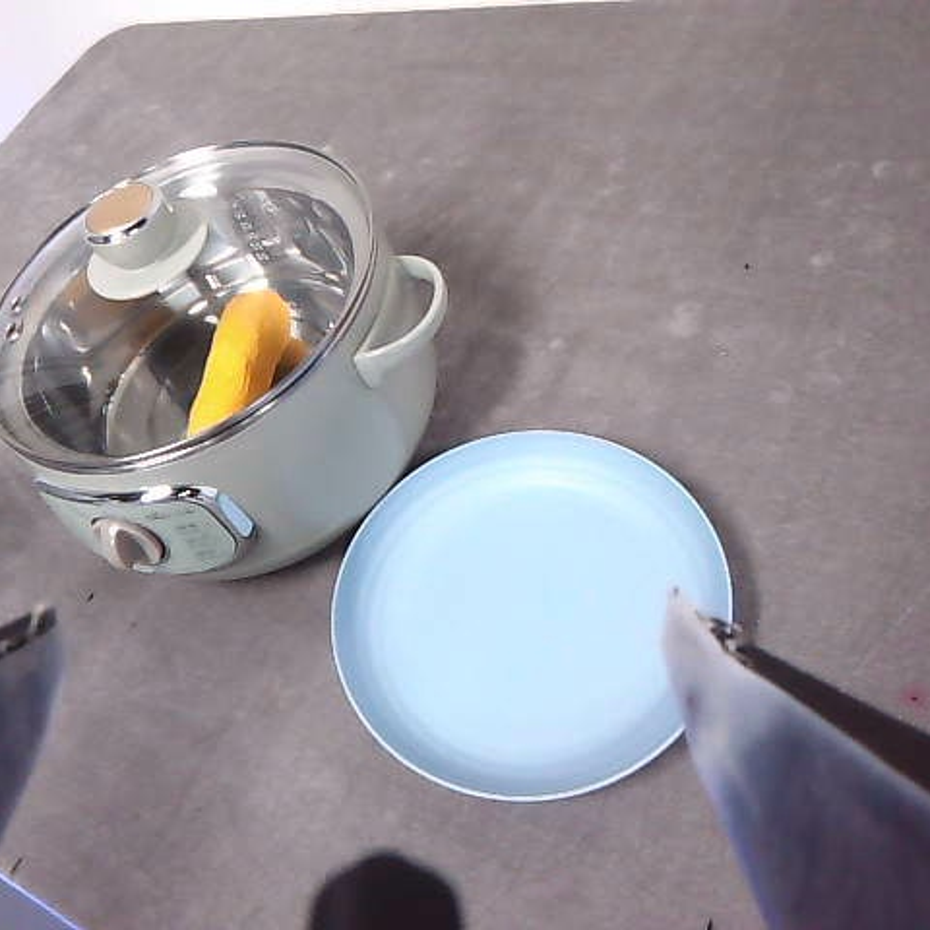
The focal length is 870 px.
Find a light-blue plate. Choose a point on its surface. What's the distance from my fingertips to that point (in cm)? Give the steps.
Where the fingertips would meet: at (371, 630), depth ≈ 13.4 cm
Light-blue plate: at (504, 582), depth ≈ 46.4 cm
Forward = object depth − fingertip depth = 46.4 − 13.4 = 33.0 cm
Right of the fingertips ≈ 7.1 cm
Down from the fingertips ≈ 3.8 cm
Distance = √(forward² + right² + down²) = √(33.0² + 7.1² + 3.8²) = 34.0 cm
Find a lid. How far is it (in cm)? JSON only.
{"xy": [95, 343], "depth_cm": 54.7}
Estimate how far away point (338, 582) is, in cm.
47.5
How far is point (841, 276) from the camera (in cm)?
50.9
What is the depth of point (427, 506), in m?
0.496
